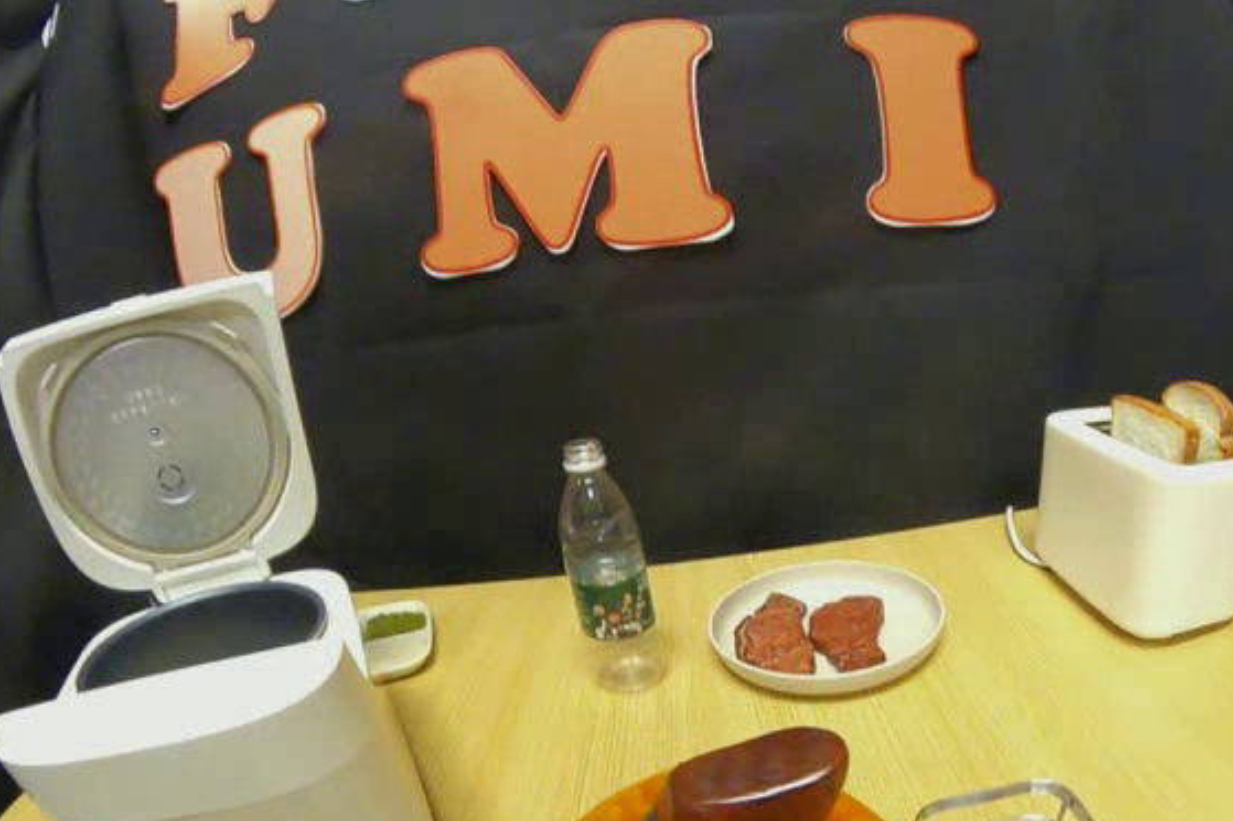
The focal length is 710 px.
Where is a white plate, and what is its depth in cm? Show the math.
Position in the image: (812, 581)
Endpoints: (709, 627), (940, 627)
Size in the image = 940 - 709 = 231 px
Physical size ≈ 20.2 cm
Depth = focal length · physical size / size in the image = 710 · 20.2 / 231 = 62.1 cm
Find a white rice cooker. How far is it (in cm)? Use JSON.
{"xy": [215, 764], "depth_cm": 23.0}
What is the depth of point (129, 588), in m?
0.403
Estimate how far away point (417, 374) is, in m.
0.796
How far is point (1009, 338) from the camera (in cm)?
80.2
